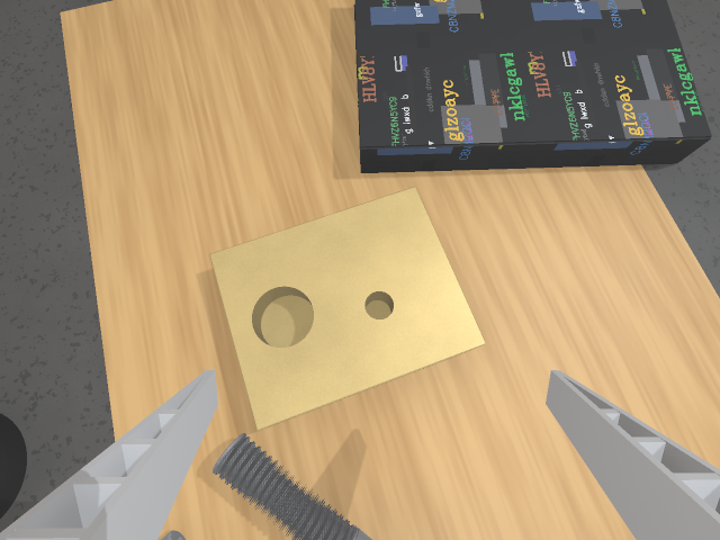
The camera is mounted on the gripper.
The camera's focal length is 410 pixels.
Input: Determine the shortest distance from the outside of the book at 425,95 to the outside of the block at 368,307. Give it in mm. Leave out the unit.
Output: 20
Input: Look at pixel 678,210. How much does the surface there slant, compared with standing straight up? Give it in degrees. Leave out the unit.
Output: 90
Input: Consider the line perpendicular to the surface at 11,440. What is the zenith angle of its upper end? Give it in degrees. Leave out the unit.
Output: 87
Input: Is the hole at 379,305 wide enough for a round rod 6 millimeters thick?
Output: yes
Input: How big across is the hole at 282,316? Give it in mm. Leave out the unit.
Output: 29
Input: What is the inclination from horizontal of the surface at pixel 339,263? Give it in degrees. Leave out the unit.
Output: 0
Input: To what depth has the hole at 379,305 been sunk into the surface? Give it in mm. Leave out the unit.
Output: 19
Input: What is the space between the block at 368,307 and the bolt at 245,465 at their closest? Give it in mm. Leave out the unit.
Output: 5
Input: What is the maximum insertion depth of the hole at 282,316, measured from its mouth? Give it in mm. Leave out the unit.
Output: 18
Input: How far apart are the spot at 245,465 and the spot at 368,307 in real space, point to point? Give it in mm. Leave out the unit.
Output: 89
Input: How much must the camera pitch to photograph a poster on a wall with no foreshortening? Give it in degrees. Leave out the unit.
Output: 73
